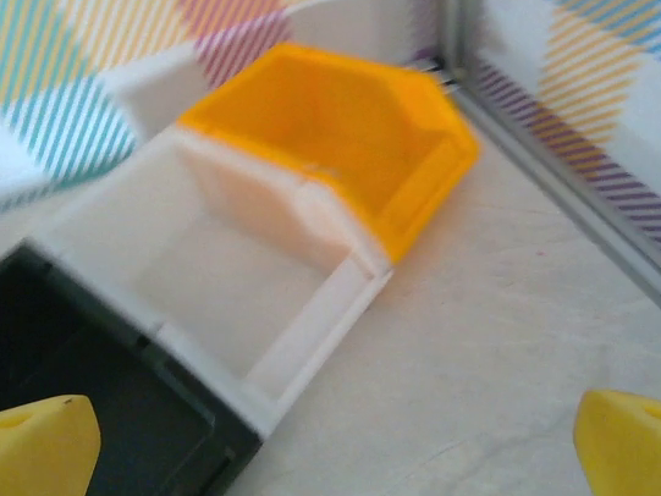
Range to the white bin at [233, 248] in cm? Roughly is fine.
About 36 cm
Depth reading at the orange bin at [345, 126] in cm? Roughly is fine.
About 41 cm
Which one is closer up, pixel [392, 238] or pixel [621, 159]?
Pixel [392, 238]
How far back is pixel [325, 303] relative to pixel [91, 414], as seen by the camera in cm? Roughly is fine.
About 17 cm
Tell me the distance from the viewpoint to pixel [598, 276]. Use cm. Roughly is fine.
About 30 cm
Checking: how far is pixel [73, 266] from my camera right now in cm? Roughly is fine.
About 26 cm
